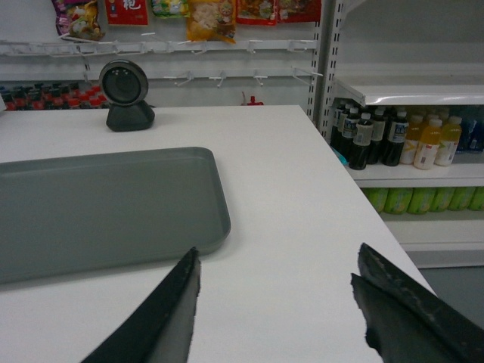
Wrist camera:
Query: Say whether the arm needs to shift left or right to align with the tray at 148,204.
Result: left
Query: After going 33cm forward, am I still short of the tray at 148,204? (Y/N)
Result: N
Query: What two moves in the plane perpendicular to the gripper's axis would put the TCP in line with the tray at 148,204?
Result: left 14.2cm / down 14.7cm
